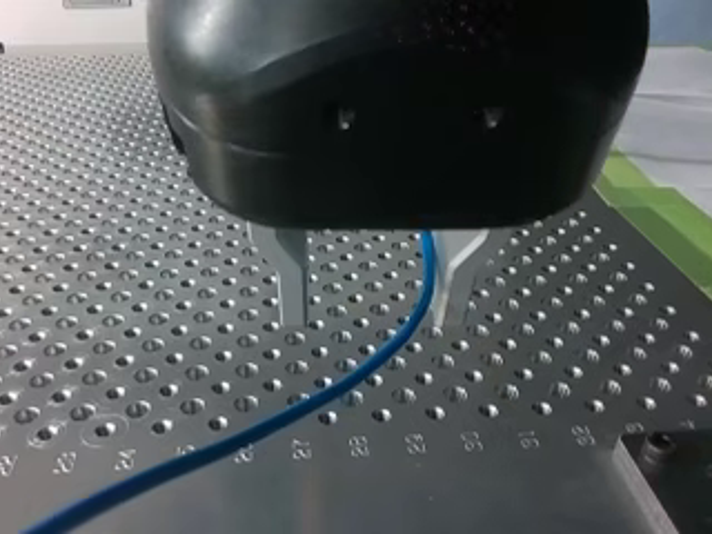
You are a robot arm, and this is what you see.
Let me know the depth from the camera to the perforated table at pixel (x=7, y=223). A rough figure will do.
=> 38 cm
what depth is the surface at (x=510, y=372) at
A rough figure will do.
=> 27 cm
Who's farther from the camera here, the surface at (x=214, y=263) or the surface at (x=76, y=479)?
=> The surface at (x=214, y=263)
